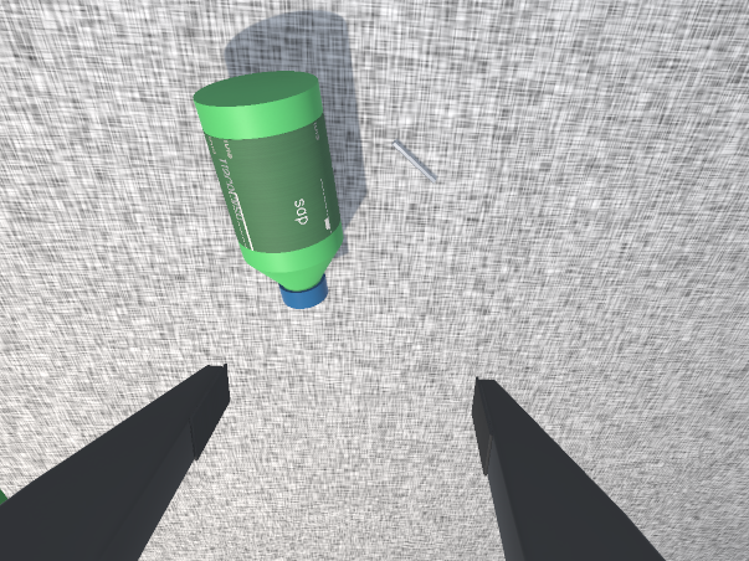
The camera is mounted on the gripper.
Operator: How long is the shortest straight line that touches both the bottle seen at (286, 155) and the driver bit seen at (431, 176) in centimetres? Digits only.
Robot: 4
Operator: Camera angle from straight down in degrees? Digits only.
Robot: 37
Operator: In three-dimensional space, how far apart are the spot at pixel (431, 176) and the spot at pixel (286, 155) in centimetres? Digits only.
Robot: 10
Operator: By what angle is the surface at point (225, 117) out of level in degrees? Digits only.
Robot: 19
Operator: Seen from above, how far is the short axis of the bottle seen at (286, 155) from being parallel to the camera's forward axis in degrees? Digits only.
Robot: 84
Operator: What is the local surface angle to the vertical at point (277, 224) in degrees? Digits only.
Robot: 86
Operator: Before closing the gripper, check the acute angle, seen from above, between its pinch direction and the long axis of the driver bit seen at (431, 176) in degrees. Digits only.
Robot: 42
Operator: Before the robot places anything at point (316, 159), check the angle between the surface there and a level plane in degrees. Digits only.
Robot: 58
